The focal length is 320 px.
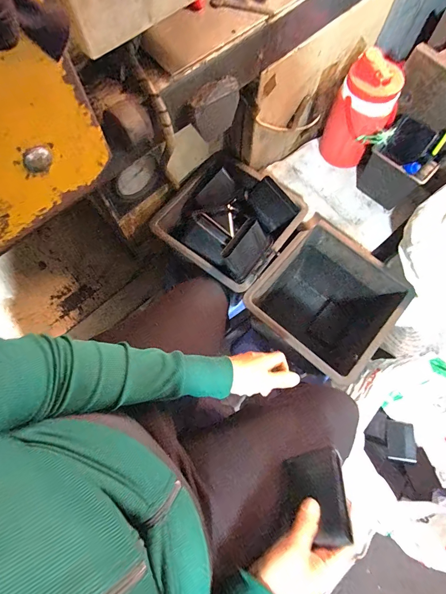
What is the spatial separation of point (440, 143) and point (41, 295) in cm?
98.5

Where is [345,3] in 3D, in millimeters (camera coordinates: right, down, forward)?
(216, -519, 558)

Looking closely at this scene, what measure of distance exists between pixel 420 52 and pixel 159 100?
556 mm

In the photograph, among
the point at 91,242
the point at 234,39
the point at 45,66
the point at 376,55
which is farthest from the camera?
the point at 91,242

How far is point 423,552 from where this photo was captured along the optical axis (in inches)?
25.30

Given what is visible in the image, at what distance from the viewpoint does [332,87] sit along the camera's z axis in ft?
2.404

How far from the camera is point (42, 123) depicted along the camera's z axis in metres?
0.296

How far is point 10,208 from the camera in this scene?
33.8cm

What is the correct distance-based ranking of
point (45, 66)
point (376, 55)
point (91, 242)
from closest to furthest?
1. point (45, 66)
2. point (376, 55)
3. point (91, 242)

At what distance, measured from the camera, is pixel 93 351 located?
377 millimetres

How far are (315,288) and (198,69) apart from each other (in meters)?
0.609

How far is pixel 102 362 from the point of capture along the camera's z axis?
37.7 cm

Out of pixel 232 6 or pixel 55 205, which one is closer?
pixel 55 205

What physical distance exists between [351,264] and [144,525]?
0.628 meters

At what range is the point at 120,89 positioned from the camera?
0.411 meters

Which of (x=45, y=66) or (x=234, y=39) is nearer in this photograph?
(x=45, y=66)

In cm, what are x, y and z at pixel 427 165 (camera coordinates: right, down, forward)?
(41.2, -26.5, 63.5)

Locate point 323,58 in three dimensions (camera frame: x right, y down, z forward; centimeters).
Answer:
(20.1, -47.8, 63.1)

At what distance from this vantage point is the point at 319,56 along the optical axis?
2.019 feet

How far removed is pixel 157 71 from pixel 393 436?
3.387 ft

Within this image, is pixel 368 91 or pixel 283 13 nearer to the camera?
pixel 283 13

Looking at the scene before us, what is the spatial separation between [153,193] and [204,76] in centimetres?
28.1

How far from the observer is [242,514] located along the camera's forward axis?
409 millimetres
